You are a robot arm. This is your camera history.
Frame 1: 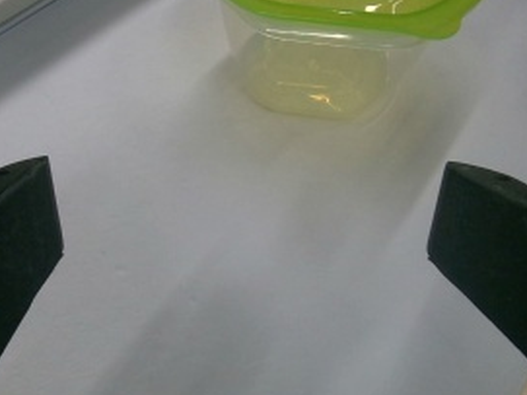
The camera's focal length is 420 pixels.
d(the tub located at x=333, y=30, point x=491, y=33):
13.9 centimeters
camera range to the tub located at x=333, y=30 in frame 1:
12.9 centimeters
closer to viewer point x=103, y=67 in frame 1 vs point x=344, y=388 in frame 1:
Point x=344, y=388 in frame 1
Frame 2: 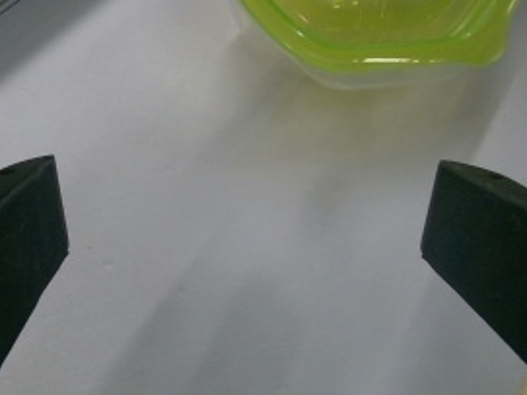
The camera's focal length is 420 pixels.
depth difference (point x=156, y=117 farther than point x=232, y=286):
3.4 centimeters
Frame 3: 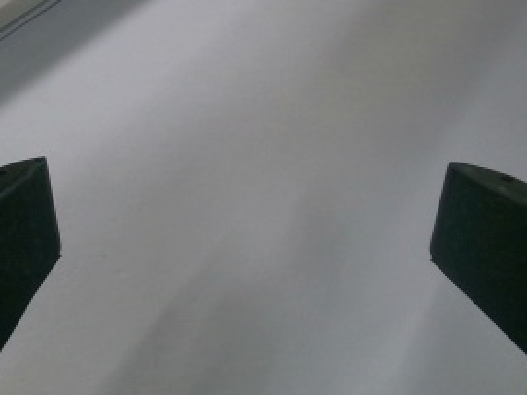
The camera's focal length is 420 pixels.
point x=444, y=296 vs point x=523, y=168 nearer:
Point x=444, y=296
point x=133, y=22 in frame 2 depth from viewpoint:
20.2 centimeters
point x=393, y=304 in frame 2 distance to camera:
13.8 centimeters
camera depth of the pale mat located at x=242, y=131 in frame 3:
18.1 centimeters
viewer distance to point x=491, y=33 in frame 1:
22.6 centimeters
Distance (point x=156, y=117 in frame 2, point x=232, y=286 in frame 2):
8.0 centimeters
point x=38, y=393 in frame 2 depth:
12.2 centimeters
